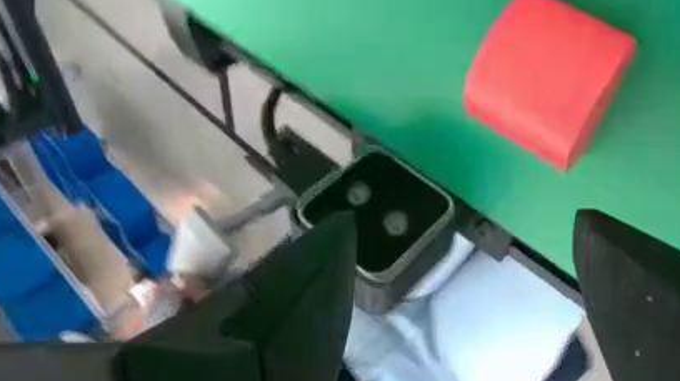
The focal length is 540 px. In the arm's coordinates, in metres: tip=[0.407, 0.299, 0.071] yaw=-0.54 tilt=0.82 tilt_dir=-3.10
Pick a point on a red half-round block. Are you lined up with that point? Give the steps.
Red half-round block: at (549, 75)
Going straight down, the gripper lands at: (571, 124)
Error right in the picture: about -0.010 m
Error up in the picture: about 0.008 m
Picture right, in the arm's axes = (cos(yaw), sin(yaw)) = (cos(-0.54), sin(-0.54)) = (0.858, -0.514)
Picture up, in the arm's axes = (-sin(yaw), cos(yaw)) = (0.514, 0.858)
Move = error right * picture right + error up * picture up = -0.010 * (0.858, -0.514) + 0.008 * (0.514, 0.858) = (-0.004, 0.012) m
New position = tip + move = (0.407, 0.299) + (-0.004, 0.012) = (0.403, 0.311) m
Distance to move = sqrt((-0.004)^2 + 0.012^2) = 0.013 m
Lined up (within 0.02 m)? 0.013 < 0.02, so yes
